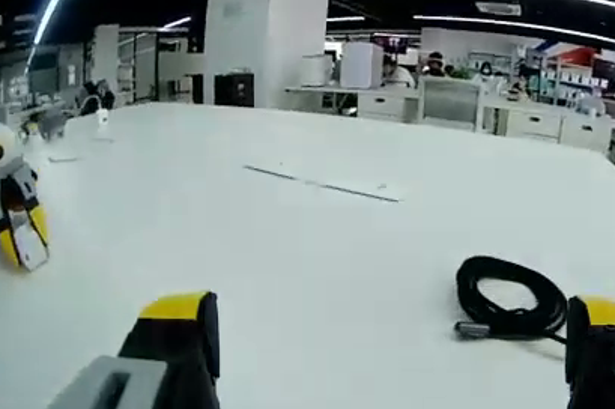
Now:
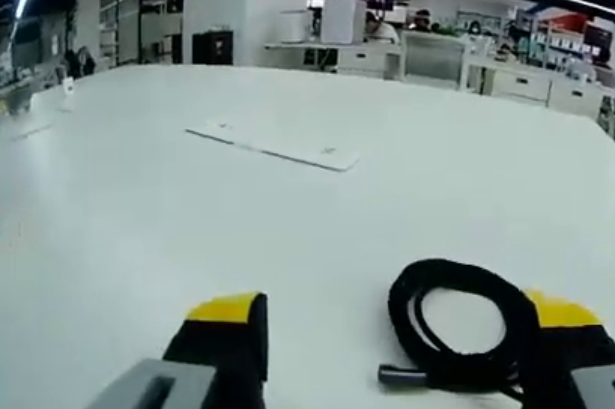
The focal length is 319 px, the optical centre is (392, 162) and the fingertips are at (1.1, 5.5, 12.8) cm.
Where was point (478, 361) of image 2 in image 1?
[524, 317]
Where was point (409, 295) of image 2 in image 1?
[469, 280]
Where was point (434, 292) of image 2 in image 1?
[484, 280]
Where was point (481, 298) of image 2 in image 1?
[520, 283]
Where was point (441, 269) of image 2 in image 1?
[490, 264]
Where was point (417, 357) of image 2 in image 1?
[479, 318]
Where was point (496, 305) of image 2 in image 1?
[532, 288]
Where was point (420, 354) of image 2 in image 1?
[481, 316]
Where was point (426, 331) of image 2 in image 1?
[486, 301]
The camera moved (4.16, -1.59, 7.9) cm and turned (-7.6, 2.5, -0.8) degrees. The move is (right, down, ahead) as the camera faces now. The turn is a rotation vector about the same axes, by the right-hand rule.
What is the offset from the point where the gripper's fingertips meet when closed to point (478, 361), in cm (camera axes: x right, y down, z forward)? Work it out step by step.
In image 1: (524, 317)
Lens distortion: large, but it has little effect on this depth
Corrected for the turn = (524, 317) rotated by (7.6, -2.5, 0.8) degrees = (500, 267)
Parallax in y = 267 - 361 = -94 px
Pixels from centre = 267 - 162 = 105 px
Depth = (focal length * move down - pixels from centre * move ahead) / parallax = (319 * (-1.59) - 105 * 7.9) / (-94) = (-507.21 - 829.5) / (-94) = -1336.71 / (-94) = 14.2 cm
Right of the camera ~ 4.7 cm
Down from the camera ~ 10.7 cm
From the fingertips = (right, down, depth) - fingertips = (4.7, 10.7, 14.2) - (1.1, 5.5, 12.8) = (3.6, 5.2, 1.4) cm
Between the fingers? no
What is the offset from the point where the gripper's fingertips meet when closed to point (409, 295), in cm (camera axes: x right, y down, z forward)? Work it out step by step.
In image 1: (469, 280)
Lens distortion: small
Corrected for the turn = (469, 280) rotated by (7.6, -2.5, 0.8) degrees = (450, 234)
Parallax in y = 234 - 295 = -61 px
Pixels from centre = 234 - 162 = 72 px
Depth = (focal length * move down - pixels from centre * move ahead) / parallax = (319 * (-1.59) - 72 * 7.9) / (-61) = (-507.21 - 568.8) / (-61) = -1076.01 / (-61) = 17.6 cm
Right of the camera ~ 1.0 cm
Down from the camera ~ 7.9 cm
From the fingertips = (right, down, depth) - fingertips = (1.0, 7.9, 17.6) - (1.1, 5.5, 12.8) = (-0.1, 2.4, 4.8) cm
Between the fingers? no
